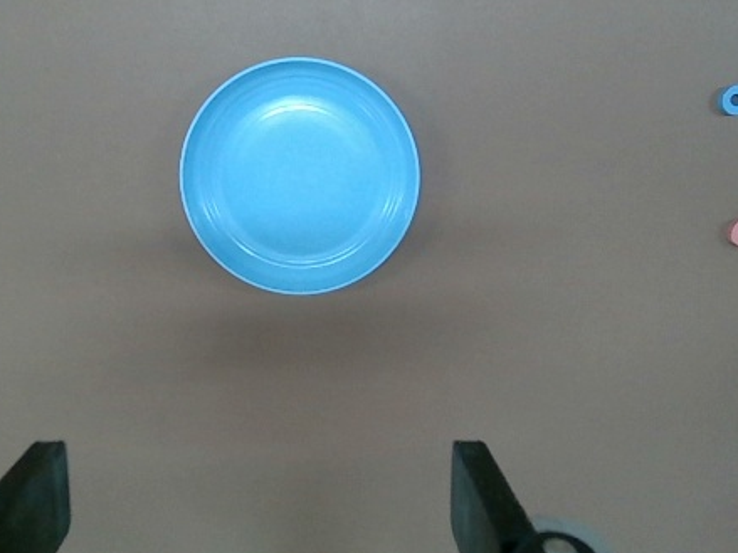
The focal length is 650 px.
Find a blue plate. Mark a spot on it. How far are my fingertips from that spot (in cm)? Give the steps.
Where the fingertips would meet: pixel (261, 455), depth ~ 16.4 cm
Blue plate: pixel (300, 172), depth ~ 55.2 cm
Ahead = object depth - fingertip depth = 55.2 - 16.4 = 38.8 cm
Right of the fingertips ~ 0.8 cm
Down from the fingertips ~ -9.3 cm
Straight-line distance = sqrt(ahead**2 + right**2 + down**2) = sqrt(38.8**2 + 0.8**2 + (-9.3)**2) = 39.9 cm
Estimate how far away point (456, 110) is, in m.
0.549
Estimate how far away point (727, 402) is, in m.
0.591
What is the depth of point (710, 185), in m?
0.556
